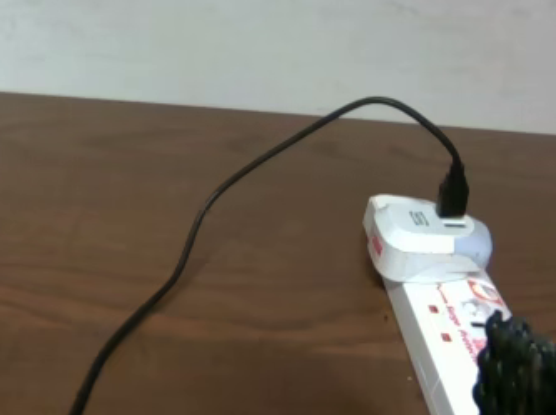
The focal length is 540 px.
To grasp the socket at (443, 357), the jaws have to slide right.
The forward distance from the fingertips along the tool axis to the socket at (443, 357) is 15.2 cm.
